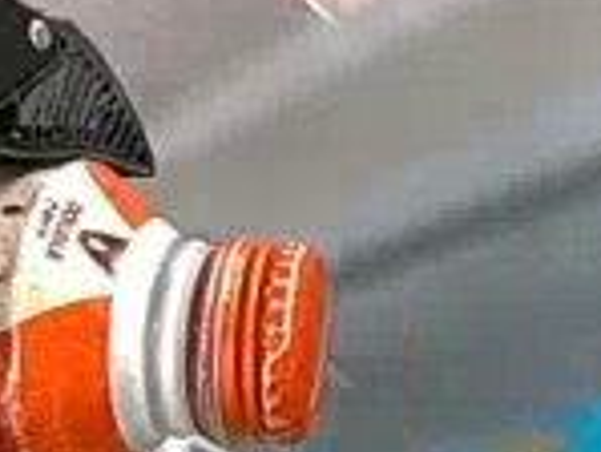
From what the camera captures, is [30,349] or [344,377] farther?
[344,377]

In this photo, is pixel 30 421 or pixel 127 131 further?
pixel 127 131

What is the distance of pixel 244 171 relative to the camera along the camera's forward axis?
362 millimetres

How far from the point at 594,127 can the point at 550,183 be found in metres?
0.032

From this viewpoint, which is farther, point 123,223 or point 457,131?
point 457,131

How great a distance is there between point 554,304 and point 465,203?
81 millimetres

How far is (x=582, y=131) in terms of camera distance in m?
0.318

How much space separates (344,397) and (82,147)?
12.54 inches

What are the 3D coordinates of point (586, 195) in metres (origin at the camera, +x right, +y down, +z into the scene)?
(0.115, -0.013, 0.343)

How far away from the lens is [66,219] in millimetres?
152

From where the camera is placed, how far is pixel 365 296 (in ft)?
1.338

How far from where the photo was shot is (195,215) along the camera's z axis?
38.6 centimetres

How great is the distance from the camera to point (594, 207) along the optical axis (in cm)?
34.7

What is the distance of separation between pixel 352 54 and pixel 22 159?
0.179m

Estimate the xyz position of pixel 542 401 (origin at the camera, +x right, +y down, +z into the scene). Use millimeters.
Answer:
(134, 97, 468)

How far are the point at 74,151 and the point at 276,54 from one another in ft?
0.658

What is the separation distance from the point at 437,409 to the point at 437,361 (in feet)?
0.169

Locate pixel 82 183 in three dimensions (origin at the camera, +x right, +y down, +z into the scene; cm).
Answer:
(-3.6, -0.7, 15.7)

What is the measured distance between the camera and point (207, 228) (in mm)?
390

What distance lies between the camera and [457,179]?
346 millimetres

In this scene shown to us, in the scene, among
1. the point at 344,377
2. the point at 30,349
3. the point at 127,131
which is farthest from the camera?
the point at 344,377

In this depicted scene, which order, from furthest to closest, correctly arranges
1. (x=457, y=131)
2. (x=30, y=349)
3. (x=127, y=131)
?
(x=457, y=131), (x=127, y=131), (x=30, y=349)

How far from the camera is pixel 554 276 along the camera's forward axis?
15.09 inches
